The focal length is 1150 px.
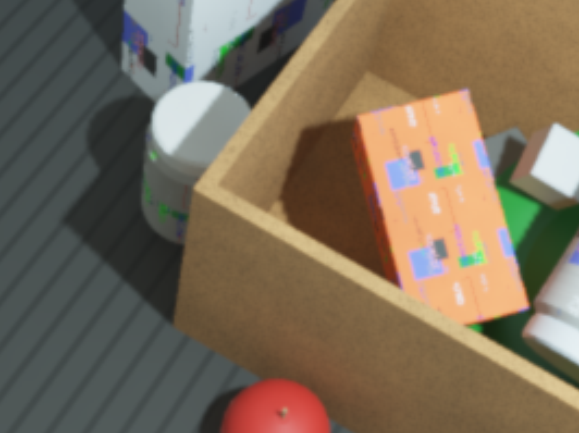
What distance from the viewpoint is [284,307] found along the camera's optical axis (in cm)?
63.9

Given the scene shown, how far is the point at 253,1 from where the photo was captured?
0.754 metres

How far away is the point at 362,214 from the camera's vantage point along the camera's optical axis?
79.4 cm

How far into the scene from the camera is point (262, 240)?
594 mm

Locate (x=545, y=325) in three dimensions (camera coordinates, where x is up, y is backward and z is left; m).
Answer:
(-0.057, -0.605, -0.135)

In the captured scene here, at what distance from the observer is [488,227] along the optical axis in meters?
0.639

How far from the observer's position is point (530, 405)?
22.91 inches

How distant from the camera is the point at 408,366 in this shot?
61.7 centimetres

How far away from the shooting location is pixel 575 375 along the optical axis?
2.090 feet

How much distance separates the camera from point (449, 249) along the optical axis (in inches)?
25.09
